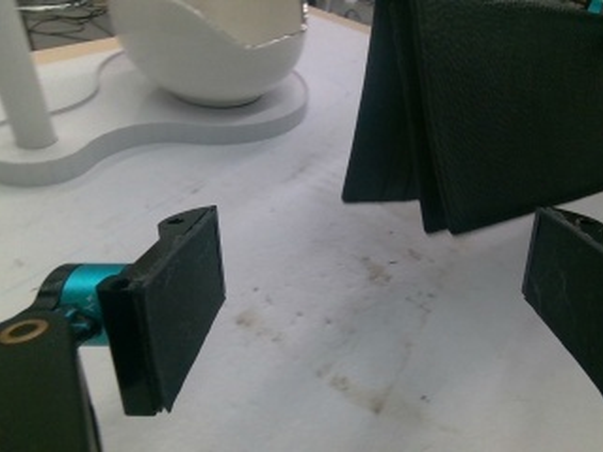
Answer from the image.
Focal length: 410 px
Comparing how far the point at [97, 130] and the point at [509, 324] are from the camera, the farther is the point at [97, 130].
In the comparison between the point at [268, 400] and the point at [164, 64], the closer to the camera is the point at [268, 400].
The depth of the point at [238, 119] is 0.303 meters.
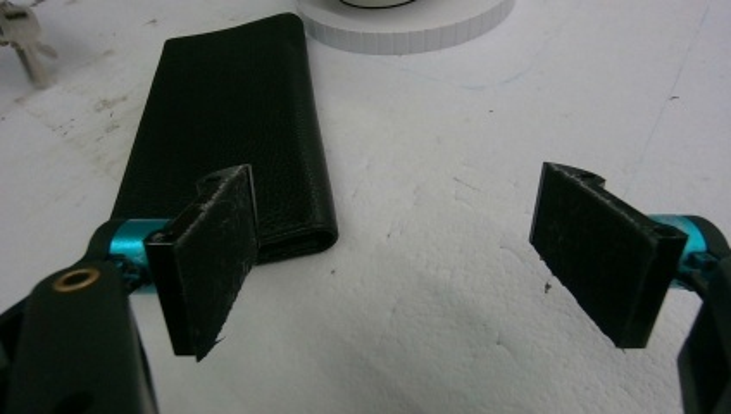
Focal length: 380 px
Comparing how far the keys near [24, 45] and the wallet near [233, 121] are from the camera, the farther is the keys.
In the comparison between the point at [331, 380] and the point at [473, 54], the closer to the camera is the point at [331, 380].
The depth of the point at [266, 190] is 0.155 meters.
